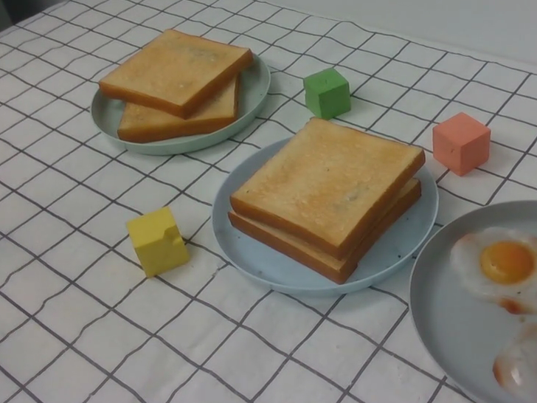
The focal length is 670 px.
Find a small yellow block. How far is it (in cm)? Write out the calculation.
Location: (161, 252)
Opposite edges: (146, 214), (168, 270)
Apparent size = sqrt((168 - 146)^2 + (270 - 214)^2) = 60 px
Real size ≈ 4.7 cm
Distance = focal length * real size / apparent size = 670 * 4.7 / 60 = 52.5 cm
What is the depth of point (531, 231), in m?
0.518
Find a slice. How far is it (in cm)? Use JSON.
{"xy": [168, 79], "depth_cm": 68.9}
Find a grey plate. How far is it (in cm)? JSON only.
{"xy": [467, 326], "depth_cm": 46.0}
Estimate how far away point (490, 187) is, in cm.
56.5
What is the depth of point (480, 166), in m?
0.586
